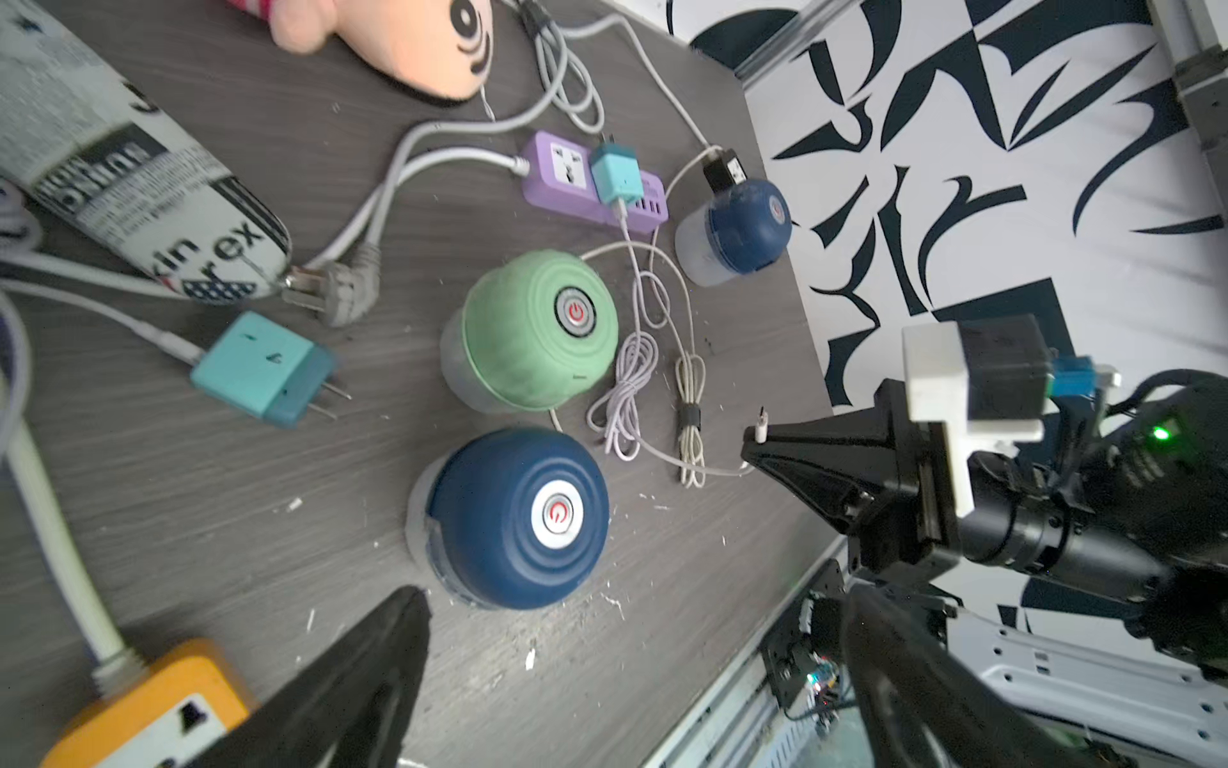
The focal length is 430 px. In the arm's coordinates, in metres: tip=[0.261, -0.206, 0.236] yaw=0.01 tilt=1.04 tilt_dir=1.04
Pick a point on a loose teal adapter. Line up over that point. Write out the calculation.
Loose teal adapter: pixel (262, 370)
Going straight down, the gripper lands at: (381, 571)
Error right in the picture ~ -0.077 m
Error up in the picture ~ 0.089 m
Picture right, in the arm's axes = (cos(yaw), sin(yaw)) = (cos(0.01), sin(0.01)) = (1.000, 0.010)
Picture up, in the arm's axes = (-sin(yaw), cos(yaw)) = (-0.010, 1.000)
Move = error right * picture right + error up * picture up = -0.077 * (1.000, 0.010) + 0.089 * (-0.010, 1.000) = (-0.078, 0.088) m
New position = tip + move = (0.261, -0.206) + (-0.078, 0.088) = (0.183, -0.118) m
Length of the move = sqrt((-0.078)**2 + 0.088**2) = 0.118 m
Lined up already (within 0.02 m)? 0.118 >= 0.02, so no
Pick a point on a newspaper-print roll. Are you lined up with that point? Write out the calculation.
Newspaper-print roll: pixel (132, 178)
Going straight down, the gripper lands at: (381, 571)
Error right in the picture ~ -0.135 m
Error up in the picture ~ 0.151 m
Picture right, in the arm's axes = (cos(yaw), sin(yaw)) = (cos(0.01), sin(0.01)) = (1.000, 0.010)
Picture up, in the arm's axes = (-sin(yaw), cos(yaw)) = (-0.010, 1.000)
Move = error right * picture right + error up * picture up = -0.135 * (1.000, 0.010) + 0.151 * (-0.010, 1.000) = (-0.137, 0.150) m
New position = tip + move = (0.261, -0.206) + (-0.137, 0.150) = (0.124, -0.056) m
Length of the move = sqrt((-0.137)**2 + 0.150**2) = 0.203 m
Lined up (within 0.02 m)? 0.203 >= 0.02, so no
